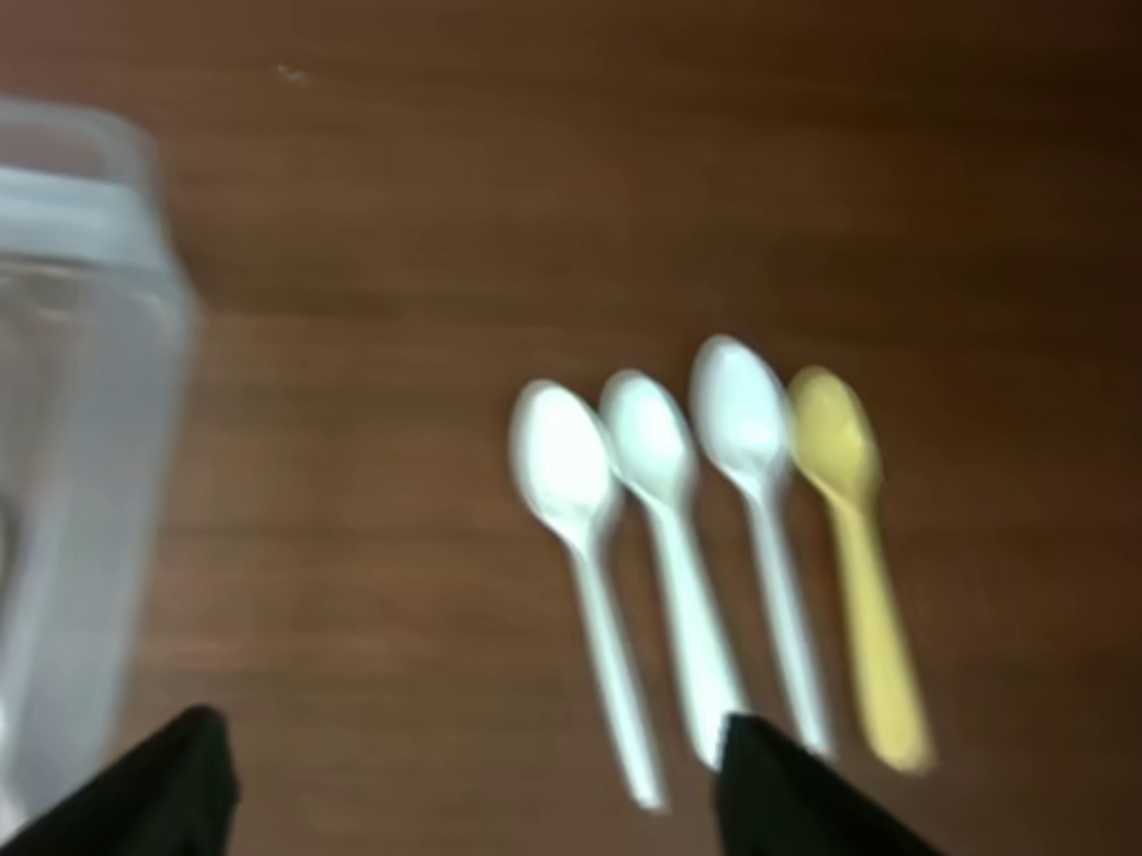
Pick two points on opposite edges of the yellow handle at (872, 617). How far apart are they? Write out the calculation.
Actual size ~ 10.7 cm
Edges: (848, 502), (905, 772)
Size in the image = sqrt((905 - 848)**2 + (772 - 502)**2) = 276 px
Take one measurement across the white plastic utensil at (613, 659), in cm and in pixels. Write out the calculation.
Actual size ~ 17.2 cm
Edges: (540, 383), (653, 810)
Size in the image = sqrt((653 - 540)**2 + (810 - 383)**2) = 442 px
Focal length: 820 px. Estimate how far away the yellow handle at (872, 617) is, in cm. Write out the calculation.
Depth = focal length * actual size / size in the image = 820 * 10.7 / 276 = 31.8 cm
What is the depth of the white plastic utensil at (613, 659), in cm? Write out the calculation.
Depth = focal length * actual size / size in the image = 820 * 17.2 / 442 = 31.9 cm
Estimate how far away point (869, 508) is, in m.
0.34
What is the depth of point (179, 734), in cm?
8.2
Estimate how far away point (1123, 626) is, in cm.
33.6
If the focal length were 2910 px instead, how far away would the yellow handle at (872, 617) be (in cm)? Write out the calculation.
Depth = focal length * actual size / size in the image = 2910 * 10.7 / 276 = 112.8 cm
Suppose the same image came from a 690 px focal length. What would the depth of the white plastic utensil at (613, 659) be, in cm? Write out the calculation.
Depth = focal length * actual size / size in the image = 690 * 17.2 / 442 = 26.9 cm
